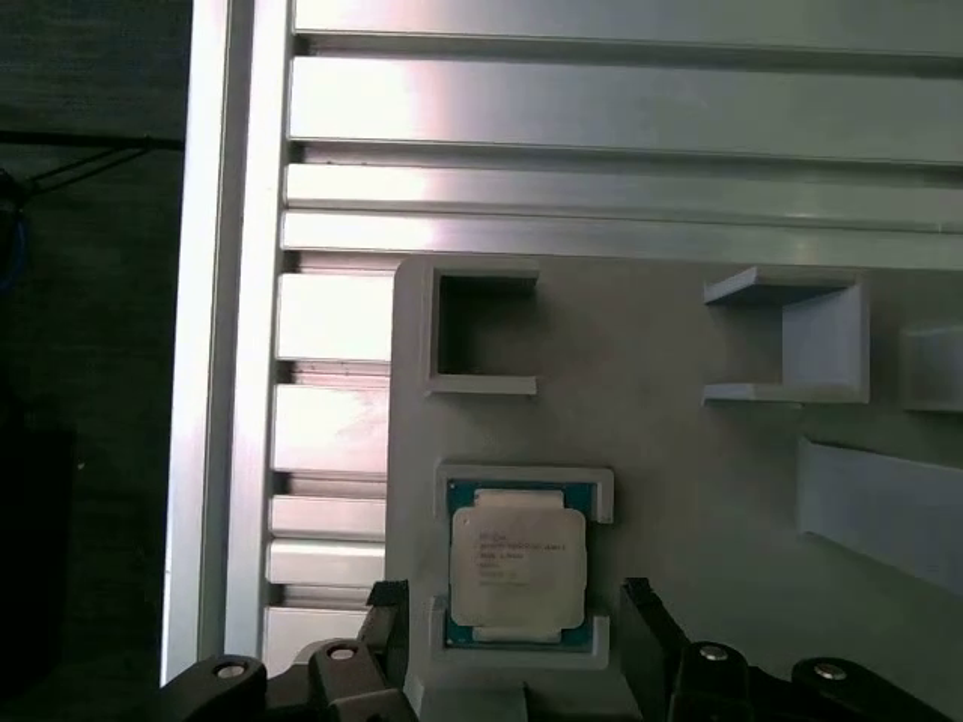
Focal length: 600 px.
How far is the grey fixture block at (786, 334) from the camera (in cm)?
17.3
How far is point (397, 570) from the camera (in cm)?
20.3
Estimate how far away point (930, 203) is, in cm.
21.2
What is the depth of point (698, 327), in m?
0.20
